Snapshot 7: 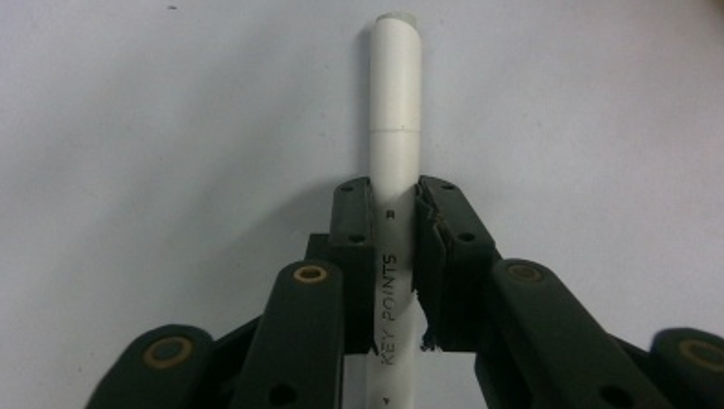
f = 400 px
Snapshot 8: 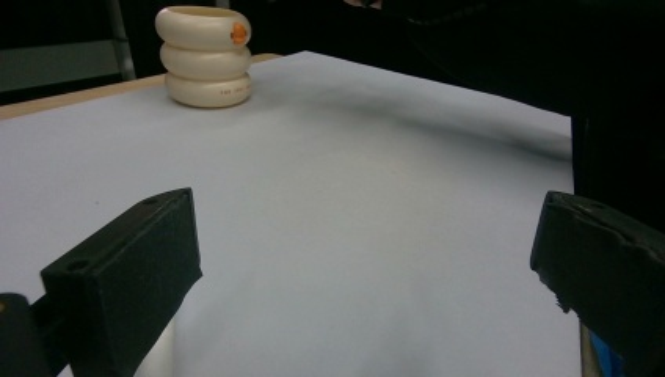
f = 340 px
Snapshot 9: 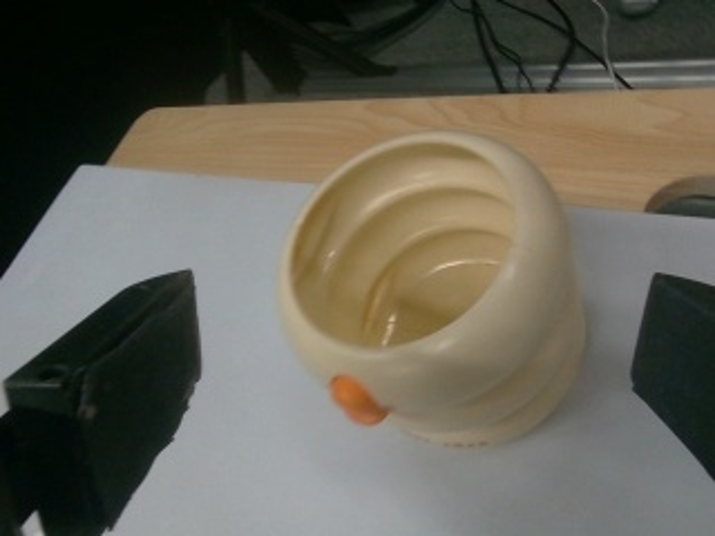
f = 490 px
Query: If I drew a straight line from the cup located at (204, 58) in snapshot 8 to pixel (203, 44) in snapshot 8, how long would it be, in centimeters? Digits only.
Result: 1.5
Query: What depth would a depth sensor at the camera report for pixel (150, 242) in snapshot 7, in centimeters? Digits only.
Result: 11.5
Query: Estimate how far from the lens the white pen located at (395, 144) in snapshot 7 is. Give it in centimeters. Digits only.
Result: 8.7
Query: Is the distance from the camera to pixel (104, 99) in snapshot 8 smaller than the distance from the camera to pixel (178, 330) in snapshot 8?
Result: No
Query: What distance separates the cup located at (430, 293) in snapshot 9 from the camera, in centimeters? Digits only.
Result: 23.6
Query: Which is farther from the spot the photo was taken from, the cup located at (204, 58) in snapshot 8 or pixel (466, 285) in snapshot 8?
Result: cup located at (204, 58) in snapshot 8
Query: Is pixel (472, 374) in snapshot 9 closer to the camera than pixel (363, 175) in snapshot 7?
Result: No
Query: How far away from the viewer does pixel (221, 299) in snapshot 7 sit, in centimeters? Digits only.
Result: 11.7
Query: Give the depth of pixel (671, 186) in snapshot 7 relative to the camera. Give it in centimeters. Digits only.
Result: 11.1
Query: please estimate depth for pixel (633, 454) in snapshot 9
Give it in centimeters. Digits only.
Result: 18.5
